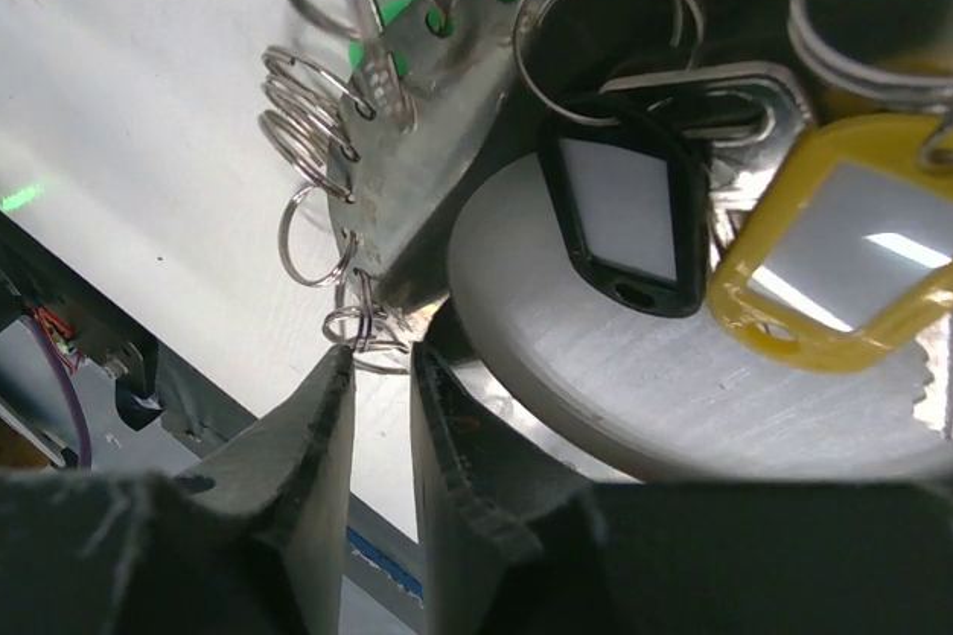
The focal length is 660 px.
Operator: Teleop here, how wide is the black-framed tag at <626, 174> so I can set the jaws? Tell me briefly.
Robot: Roughly 0.022 meters.
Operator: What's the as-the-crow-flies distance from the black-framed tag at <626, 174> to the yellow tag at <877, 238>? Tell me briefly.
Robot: Just about 0.030 meters.
